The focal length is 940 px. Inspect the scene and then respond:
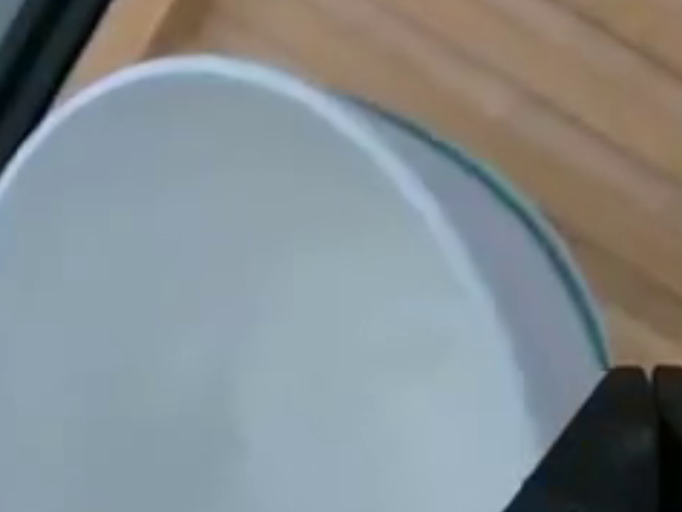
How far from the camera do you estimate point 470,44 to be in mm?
265

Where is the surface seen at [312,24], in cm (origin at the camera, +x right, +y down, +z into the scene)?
(-0.7, -6.7, 28.0)

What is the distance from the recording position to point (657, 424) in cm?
8.7

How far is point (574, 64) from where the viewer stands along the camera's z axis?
256 mm

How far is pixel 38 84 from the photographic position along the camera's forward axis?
28.8 centimetres

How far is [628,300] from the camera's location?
0.822 feet

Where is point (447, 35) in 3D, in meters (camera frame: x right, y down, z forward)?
(0.031, -0.063, 0.268)

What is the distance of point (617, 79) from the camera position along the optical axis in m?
0.252

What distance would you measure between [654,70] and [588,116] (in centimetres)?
2.3

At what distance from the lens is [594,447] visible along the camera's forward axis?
80 mm

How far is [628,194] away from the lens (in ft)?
0.822

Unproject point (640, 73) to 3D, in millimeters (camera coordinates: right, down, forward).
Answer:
(83, -51, 249)

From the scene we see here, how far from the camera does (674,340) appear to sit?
0.247m
